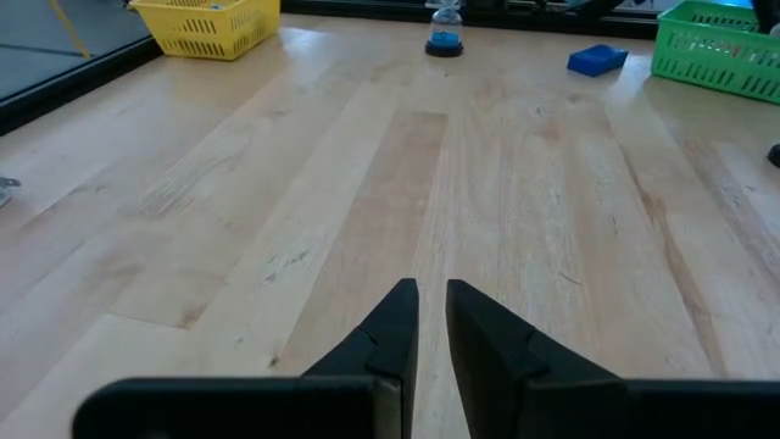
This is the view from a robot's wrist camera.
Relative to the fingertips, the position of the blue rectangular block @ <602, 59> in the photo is higher.
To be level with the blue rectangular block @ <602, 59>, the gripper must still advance 36 cm.
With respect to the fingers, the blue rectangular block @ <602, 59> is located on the right.
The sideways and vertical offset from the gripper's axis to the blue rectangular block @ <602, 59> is 21 cm to the right and 8 cm up.
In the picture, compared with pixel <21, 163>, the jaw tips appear lower.
